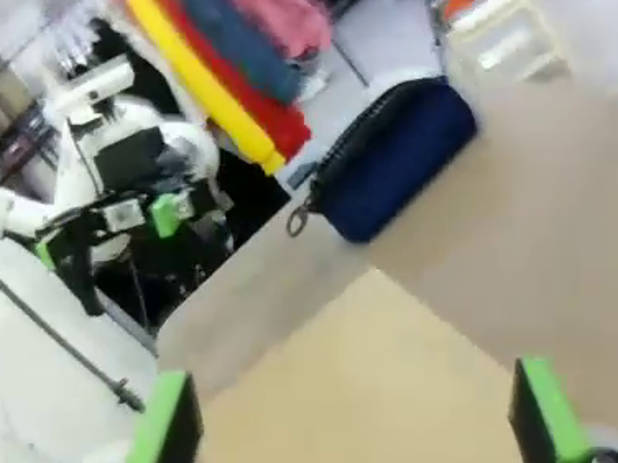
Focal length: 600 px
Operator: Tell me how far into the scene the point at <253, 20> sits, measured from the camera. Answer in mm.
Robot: 1892 millimetres
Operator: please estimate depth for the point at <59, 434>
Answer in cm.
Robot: 94.6 centimetres
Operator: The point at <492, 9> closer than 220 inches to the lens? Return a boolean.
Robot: true
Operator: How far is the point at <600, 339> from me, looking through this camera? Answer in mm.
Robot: 354 millimetres
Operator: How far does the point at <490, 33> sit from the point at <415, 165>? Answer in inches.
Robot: 88.0 inches
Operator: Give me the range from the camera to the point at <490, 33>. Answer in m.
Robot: 2.579 metres
